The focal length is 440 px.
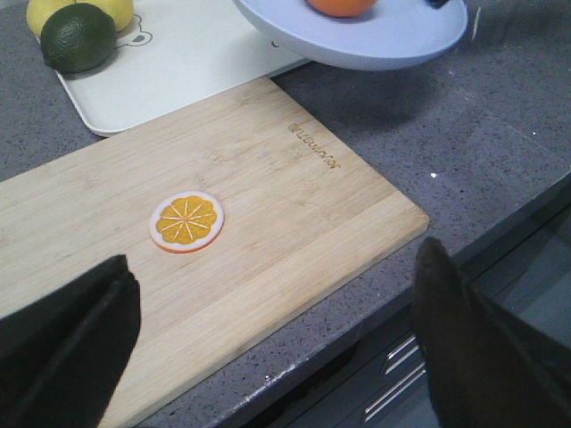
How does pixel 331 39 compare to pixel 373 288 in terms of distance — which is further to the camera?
pixel 331 39

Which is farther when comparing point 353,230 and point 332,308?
point 353,230

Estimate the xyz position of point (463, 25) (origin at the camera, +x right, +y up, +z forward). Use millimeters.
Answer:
(160, 152, 398)

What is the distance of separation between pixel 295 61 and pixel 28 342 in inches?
17.88

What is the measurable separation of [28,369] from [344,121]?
0.39 meters

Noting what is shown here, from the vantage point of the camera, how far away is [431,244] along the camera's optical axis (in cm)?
10.5

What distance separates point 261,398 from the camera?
10.99 inches

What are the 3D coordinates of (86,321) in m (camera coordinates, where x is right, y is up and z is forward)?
(-0.037, -0.023, 0.081)

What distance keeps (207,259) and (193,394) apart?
0.09 meters

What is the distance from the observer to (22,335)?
0.07 meters

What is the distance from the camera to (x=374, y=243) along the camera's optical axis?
328 mm

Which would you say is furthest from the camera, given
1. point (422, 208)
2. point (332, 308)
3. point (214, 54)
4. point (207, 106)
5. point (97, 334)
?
point (214, 54)

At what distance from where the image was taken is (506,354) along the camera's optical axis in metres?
0.07

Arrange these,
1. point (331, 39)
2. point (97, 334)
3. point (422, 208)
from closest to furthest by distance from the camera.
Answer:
point (97, 334), point (422, 208), point (331, 39)

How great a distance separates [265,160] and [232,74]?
0.499ft

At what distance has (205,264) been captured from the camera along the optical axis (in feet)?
1.05

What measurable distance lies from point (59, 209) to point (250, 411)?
0.711 feet

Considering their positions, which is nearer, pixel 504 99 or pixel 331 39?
pixel 331 39

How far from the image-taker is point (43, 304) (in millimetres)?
77

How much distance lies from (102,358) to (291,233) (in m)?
0.25

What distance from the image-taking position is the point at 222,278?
312 millimetres

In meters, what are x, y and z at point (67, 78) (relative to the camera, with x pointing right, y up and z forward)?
(-0.245, 0.130, 0.495)

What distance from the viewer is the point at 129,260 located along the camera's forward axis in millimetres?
323
